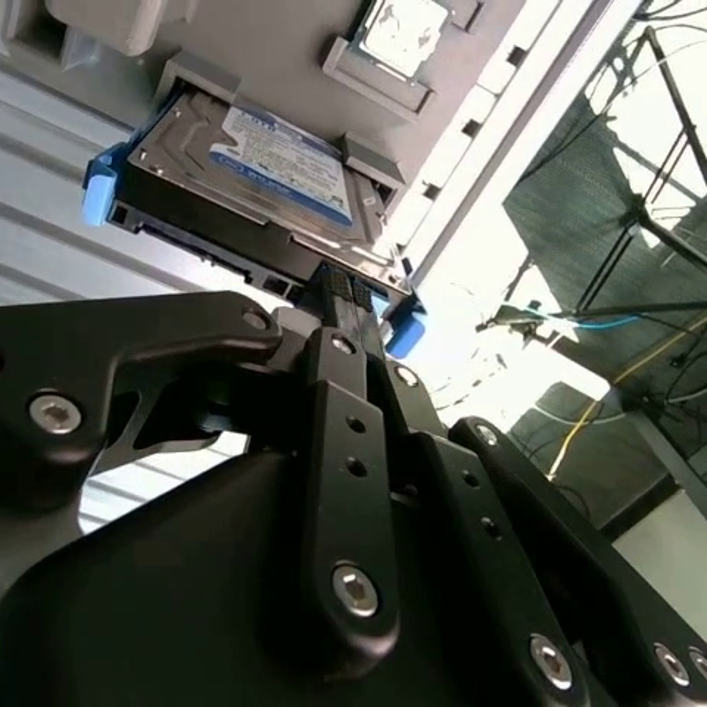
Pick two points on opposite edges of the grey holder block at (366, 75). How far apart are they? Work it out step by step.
Real size ≈ 5.7 cm
Endpoints: (328, 53), (426, 109)
Size in pixels = √((426 − 328)² + (109 − 53)²) = 113 px
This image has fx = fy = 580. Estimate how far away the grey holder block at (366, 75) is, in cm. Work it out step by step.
Distance = focal length × real size / size in pixels = 580 × 5.7 / 113 = 29.3 cm
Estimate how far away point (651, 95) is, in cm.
108.0
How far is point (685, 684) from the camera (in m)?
0.076
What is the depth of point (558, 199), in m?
1.185
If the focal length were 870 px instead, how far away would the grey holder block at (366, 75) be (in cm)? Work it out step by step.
Distance = focal length × real size / size in pixels = 870 × 5.7 / 113 = 43.9 cm
